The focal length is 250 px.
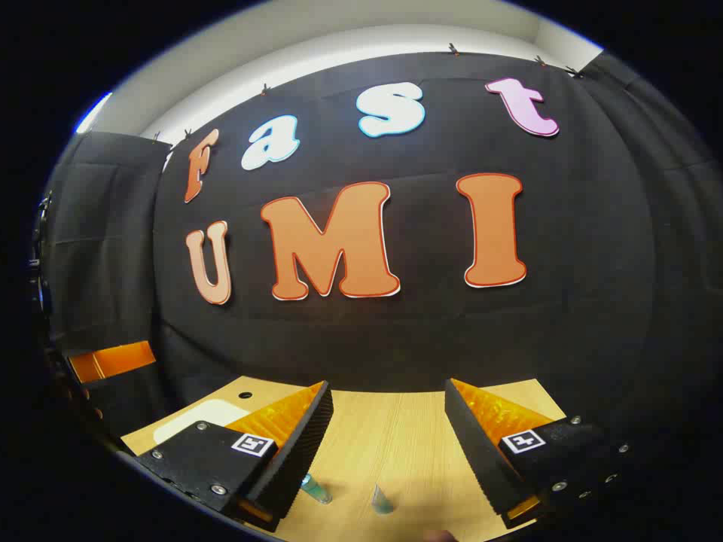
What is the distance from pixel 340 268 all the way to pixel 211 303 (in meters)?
0.537

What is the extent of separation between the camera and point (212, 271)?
71.5 cm

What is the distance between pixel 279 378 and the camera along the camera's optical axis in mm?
756

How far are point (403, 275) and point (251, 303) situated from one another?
474mm

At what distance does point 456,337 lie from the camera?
55.4 cm

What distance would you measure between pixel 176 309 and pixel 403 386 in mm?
993

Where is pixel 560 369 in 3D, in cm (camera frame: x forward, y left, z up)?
(47.9, -58.7, -33.2)

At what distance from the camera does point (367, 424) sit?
51.3cm

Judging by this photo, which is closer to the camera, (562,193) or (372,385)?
(562,193)

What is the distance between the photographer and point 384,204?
0.528m

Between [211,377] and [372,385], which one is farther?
[211,377]

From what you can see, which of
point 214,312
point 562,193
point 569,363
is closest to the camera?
point 562,193

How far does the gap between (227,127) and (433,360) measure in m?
1.117

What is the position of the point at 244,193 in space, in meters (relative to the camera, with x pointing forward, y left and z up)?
(0.632, 0.355, 0.264)

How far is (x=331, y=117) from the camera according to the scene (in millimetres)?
529

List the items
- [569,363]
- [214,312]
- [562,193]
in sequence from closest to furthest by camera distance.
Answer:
[562,193] < [569,363] < [214,312]

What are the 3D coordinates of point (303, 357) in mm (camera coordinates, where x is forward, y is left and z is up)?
(693, 185, -302)

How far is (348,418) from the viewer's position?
54.5 centimetres

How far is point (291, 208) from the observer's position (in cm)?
59.0

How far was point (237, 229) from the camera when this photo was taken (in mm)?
655

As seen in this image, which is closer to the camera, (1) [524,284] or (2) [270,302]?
(1) [524,284]

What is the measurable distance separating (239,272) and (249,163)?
380 mm

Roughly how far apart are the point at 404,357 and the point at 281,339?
0.377m
